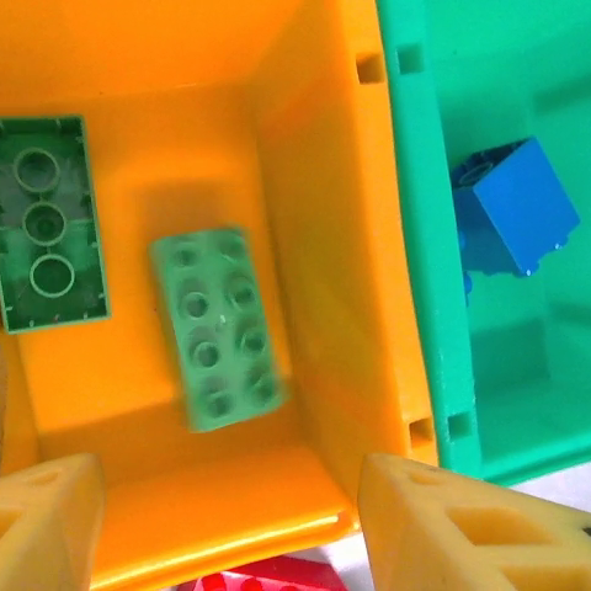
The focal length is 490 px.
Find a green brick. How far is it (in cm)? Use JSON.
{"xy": [36, 184], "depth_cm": 14.7}
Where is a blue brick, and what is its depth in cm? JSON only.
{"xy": [518, 216], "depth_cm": 16.8}
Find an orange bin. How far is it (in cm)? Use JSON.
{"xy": [230, 111], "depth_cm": 17.4}
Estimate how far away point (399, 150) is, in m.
0.111
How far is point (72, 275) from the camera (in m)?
0.150
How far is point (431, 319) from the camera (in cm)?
11.5
